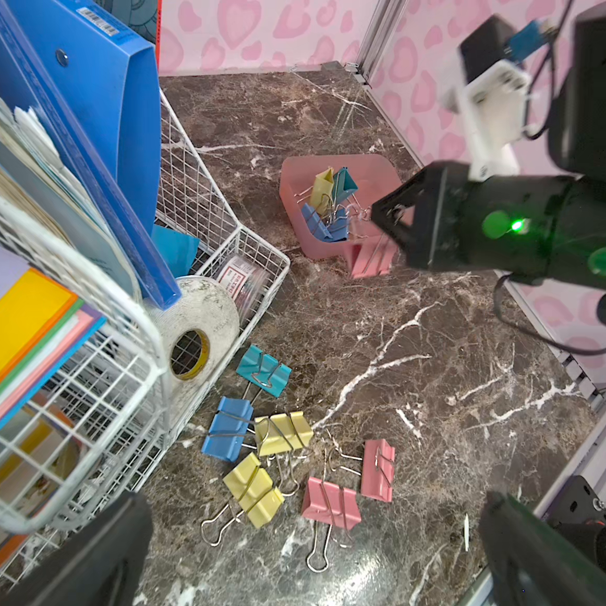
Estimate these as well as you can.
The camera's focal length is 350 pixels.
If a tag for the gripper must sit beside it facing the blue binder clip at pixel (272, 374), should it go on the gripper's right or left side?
Left.
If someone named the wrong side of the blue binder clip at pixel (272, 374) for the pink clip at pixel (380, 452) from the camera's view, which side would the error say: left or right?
Left.
